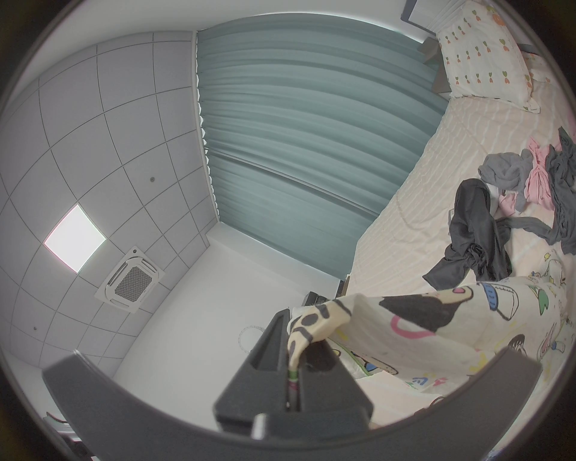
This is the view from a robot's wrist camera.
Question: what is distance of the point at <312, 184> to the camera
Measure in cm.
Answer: 174.2 centimetres

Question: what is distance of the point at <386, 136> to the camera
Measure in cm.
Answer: 106.1 centimetres

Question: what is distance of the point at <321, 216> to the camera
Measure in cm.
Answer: 202.3 centimetres

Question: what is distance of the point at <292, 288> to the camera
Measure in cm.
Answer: 290.6 centimetres

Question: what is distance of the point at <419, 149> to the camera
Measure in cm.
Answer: 98.0 centimetres

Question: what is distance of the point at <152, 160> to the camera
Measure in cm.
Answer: 139.3 centimetres

